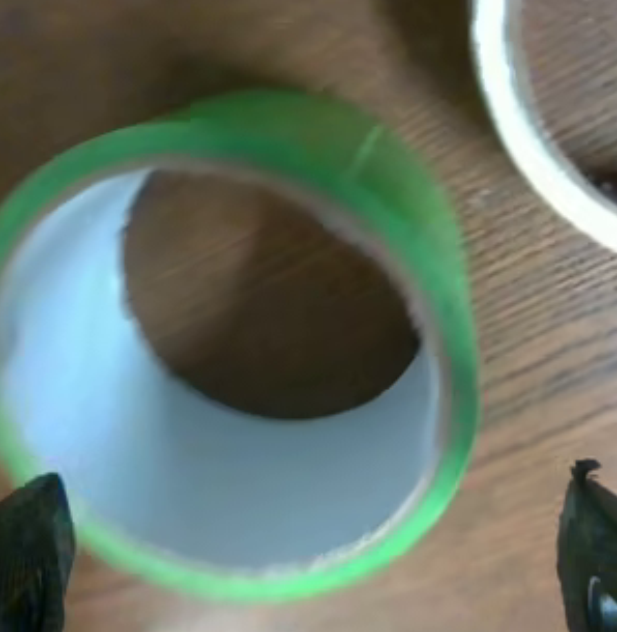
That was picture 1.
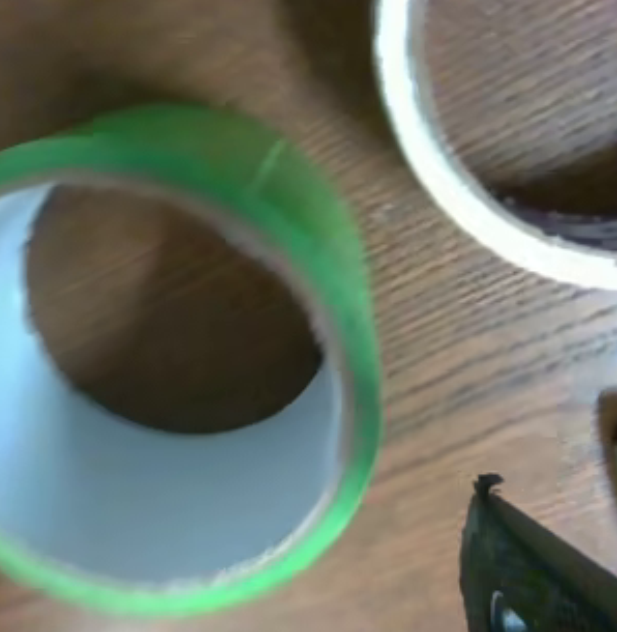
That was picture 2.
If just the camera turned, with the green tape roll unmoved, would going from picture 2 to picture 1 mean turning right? no
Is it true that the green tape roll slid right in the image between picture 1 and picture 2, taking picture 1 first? no
